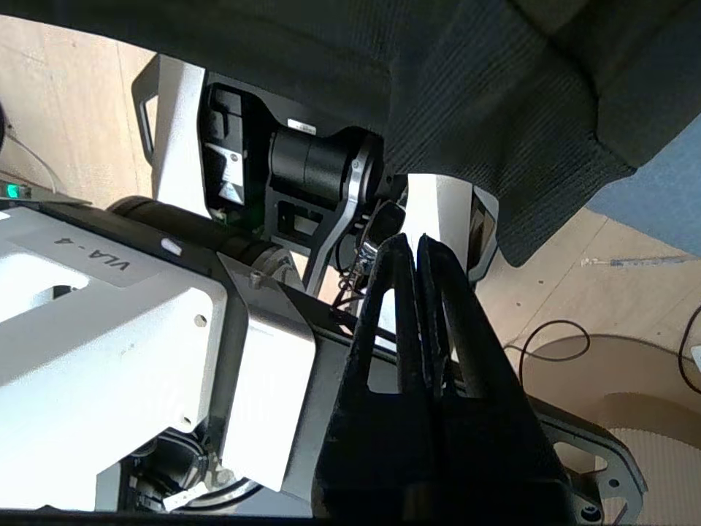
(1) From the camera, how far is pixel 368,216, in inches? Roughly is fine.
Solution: approximately 28 inches
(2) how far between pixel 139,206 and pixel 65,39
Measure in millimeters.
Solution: approximately 860 millimeters
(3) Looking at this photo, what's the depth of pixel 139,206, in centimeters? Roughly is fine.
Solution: approximately 47 centimeters
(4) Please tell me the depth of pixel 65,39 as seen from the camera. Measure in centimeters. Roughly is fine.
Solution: approximately 107 centimeters
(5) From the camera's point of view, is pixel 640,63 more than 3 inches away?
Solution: yes
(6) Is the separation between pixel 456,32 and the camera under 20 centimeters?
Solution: yes
